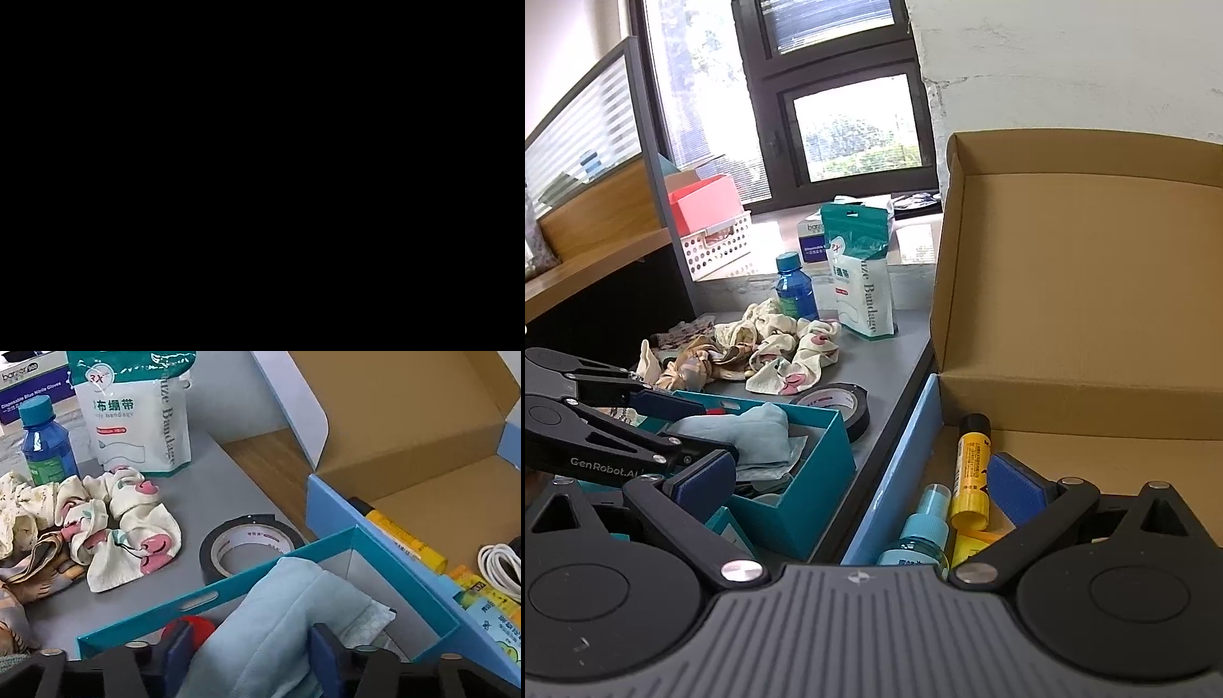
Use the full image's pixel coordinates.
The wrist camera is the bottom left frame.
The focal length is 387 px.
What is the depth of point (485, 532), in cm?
32.7
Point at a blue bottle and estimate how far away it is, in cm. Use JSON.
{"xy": [45, 447], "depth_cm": 27.7}
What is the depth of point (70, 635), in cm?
21.7
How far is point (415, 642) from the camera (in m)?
0.18
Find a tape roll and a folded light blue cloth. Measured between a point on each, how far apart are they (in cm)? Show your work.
Tape roll: at (251, 545), depth ≈ 26.5 cm
Folded light blue cloth: at (282, 621), depth ≈ 14.7 cm
Gap across the image ≈ 3.0 cm
Depth gap = 26.5 − 14.7 = 11.8 cm
Total distance = √(gap across the image² + depth gap²) = √(3.0² + 11.8²) = 12.2 cm
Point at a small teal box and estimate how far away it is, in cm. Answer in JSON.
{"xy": [400, 585], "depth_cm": 18.7}
